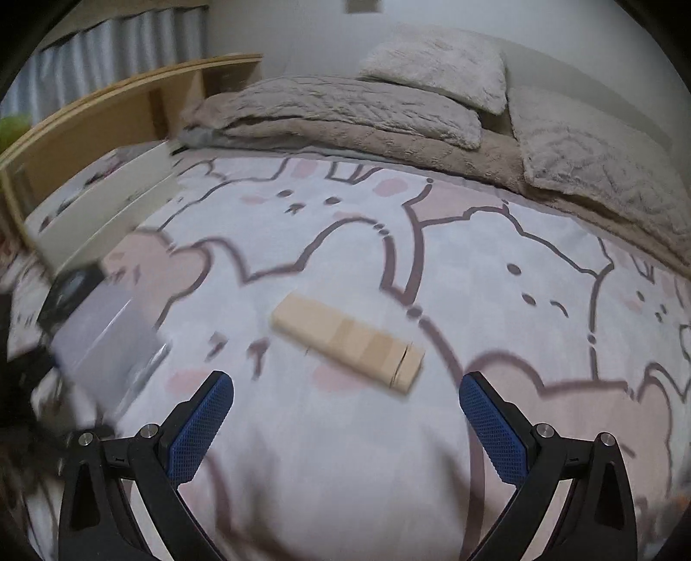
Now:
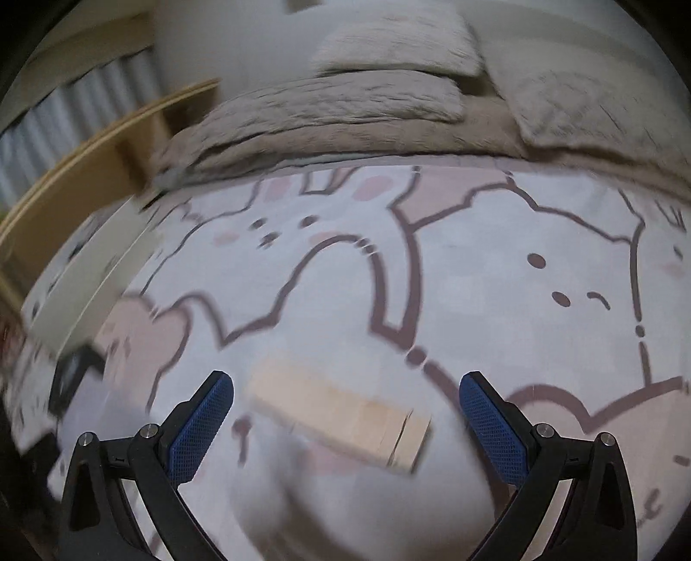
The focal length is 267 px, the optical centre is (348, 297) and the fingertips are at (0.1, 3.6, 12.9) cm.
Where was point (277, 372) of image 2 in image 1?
[302, 303]
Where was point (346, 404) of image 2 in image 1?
[360, 332]
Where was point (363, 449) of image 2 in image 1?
[370, 368]
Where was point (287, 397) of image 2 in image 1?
[310, 323]
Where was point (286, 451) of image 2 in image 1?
[300, 368]
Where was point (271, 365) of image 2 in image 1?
[297, 298]
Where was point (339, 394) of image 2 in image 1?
[351, 325]
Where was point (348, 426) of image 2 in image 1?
[360, 348]
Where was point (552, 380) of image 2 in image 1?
[516, 351]
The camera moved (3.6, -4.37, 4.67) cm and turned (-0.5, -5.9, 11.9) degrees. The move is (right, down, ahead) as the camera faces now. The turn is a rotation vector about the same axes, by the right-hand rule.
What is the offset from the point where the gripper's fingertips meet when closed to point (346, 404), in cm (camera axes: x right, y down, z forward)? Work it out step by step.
In image 1: (360, 332)
Lens distortion: too large to triangulate
Estimated depth ≈ 15.1 cm
Right of the camera ≈ -0.1 cm
Down from the camera ≈ 6.4 cm
Offset = (right, down, depth) - fingertips = (-0.1, 6.4, 15.1) - (0.1, 3.6, 12.9) = (-0.2, 2.8, 2.2) cm
Between the fingers? no
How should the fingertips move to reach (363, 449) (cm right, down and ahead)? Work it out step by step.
In image 1: (370, 368)
Lens distortion: too large to triangulate
Estimated depth ≈ 13.5 cm
Right of the camera ≈ 0.9 cm
Down from the camera ≈ 8.7 cm
Offset = (right, down, depth) - fingertips = (0.9, 8.7, 13.5) - (0.1, 3.6, 12.9) = (0.8, 5.1, 0.6) cm
Between the fingers? no
